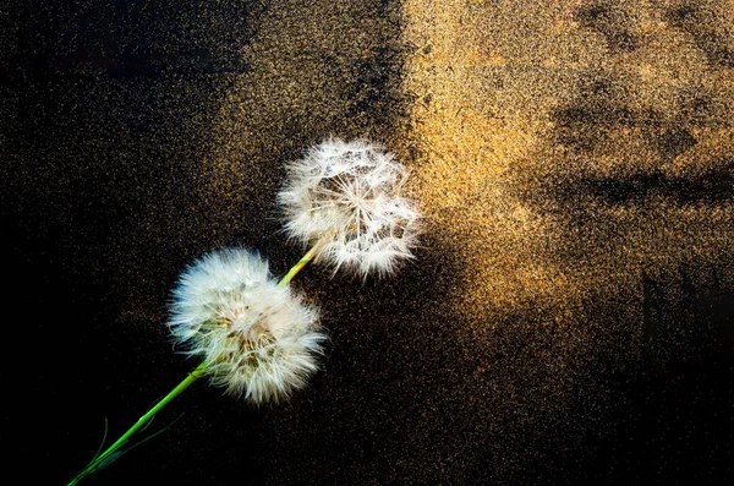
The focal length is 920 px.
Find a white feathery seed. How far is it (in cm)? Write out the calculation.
Pixel: (245, 326)
Opposite edges: (189, 267), (302, 386)
Apparent size = √((302 − 189)² + (386 − 267)²) = 164 px
True size ≈ 7.3 cm
Distance = focal length × true size ÷ apparent size = 920 × 7.3 ÷ 164 = 41.0 cm
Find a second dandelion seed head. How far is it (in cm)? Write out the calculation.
Pixel: (351, 206)
Opposite edges: (300, 159), (410, 257)
Apparent size = √((410 − 300)² + (257 − 159)²) = 147 px
True size ≈ 6.9 cm
Distance = focal length × true size ÷ apparent size = 920 × 6.9 ÷ 147 = 43.2 cm
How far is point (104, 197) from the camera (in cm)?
43.9
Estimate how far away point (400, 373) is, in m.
0.42
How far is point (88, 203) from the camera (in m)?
0.44
